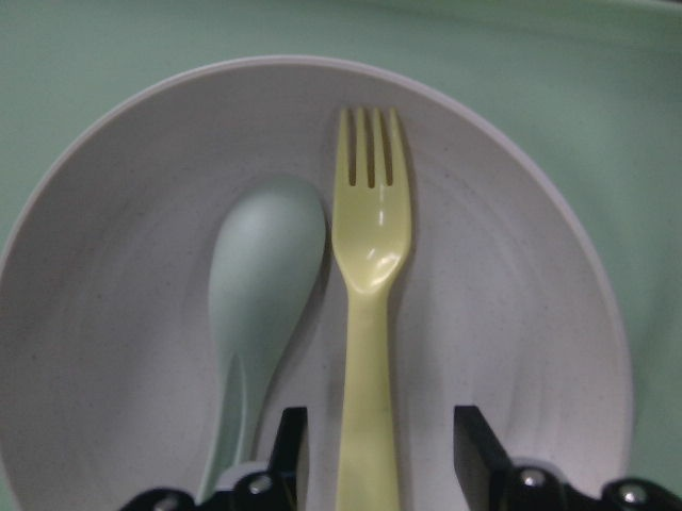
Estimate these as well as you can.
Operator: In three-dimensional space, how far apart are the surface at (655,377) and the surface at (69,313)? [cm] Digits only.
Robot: 19.4
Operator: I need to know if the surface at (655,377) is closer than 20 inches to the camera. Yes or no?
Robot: yes
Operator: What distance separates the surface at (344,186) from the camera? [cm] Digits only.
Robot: 15.7
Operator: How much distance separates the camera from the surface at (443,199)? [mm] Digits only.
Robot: 155
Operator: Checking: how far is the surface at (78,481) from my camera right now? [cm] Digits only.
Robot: 17.3
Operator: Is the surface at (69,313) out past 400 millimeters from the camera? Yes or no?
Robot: no
